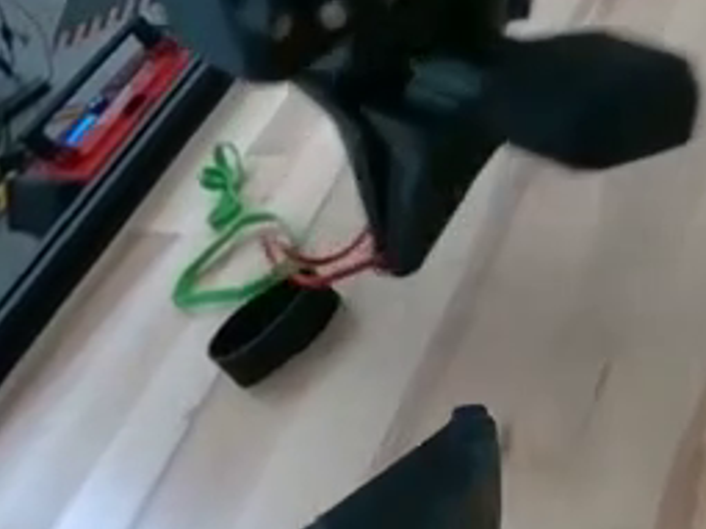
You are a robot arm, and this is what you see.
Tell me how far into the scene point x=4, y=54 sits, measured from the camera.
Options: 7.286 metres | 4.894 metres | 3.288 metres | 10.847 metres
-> 3.288 metres
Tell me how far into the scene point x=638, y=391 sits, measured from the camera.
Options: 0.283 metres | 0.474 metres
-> 0.283 metres
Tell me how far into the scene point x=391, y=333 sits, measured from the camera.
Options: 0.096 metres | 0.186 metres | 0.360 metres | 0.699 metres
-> 0.360 metres
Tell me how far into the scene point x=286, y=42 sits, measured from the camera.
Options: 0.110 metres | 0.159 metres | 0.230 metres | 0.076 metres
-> 0.230 metres
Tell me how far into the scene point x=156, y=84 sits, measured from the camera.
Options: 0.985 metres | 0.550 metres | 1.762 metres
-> 1.762 metres
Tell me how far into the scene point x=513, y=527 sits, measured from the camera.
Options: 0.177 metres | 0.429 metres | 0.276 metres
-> 0.276 metres
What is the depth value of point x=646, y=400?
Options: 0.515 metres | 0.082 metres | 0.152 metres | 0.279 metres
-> 0.279 metres
